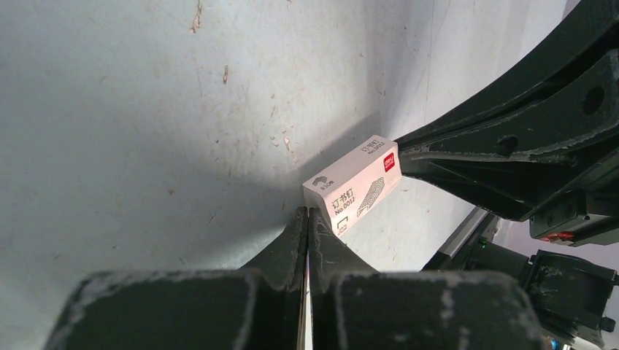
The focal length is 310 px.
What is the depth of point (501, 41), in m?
0.30
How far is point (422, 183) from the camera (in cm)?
25.4
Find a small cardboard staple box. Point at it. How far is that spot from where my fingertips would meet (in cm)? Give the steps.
Where the fingertips would meet: pixel (307, 213), depth ≈ 14.9 cm
Small cardboard staple box: pixel (347, 189), depth ≈ 14.5 cm
Ahead = object depth - fingertip depth = 14.5 - 14.9 = -0.4 cm
Right of the fingertips ≈ 1.8 cm
Down from the fingertips ≈ -1.2 cm
Straight-line distance = √(ahead² + right² + down²) = √((-0.4)² + 1.8² + (-1.2)²) = 2.2 cm
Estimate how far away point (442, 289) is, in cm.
3.3
